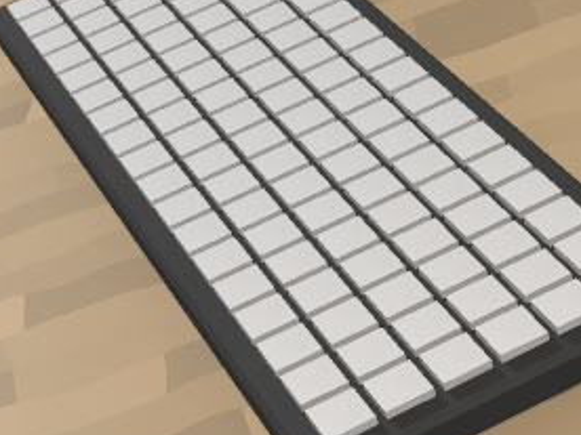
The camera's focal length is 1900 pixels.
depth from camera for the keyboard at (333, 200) ~63.6 cm
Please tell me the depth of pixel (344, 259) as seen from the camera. ~61.2 cm
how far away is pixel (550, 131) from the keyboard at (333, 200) ~8.6 cm
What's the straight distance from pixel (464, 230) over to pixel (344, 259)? ~4.0 cm
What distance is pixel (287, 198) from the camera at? ~64.4 cm
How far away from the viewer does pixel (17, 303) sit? ~66.4 cm
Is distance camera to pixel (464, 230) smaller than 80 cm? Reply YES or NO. YES
